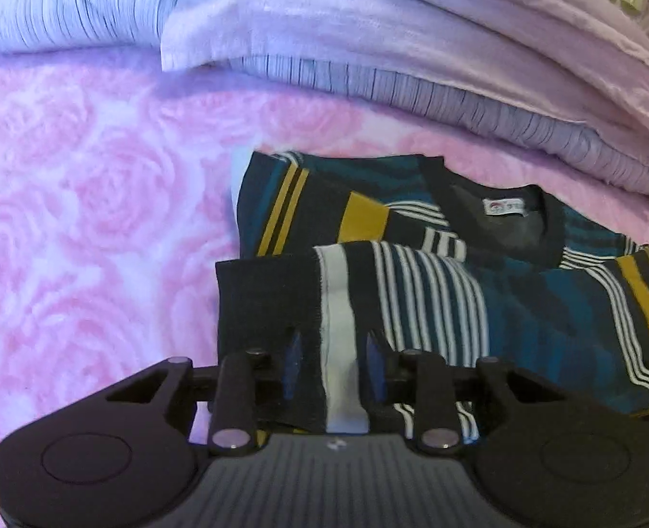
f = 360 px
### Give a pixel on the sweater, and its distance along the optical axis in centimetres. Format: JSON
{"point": [513, 304], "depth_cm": 20.5}

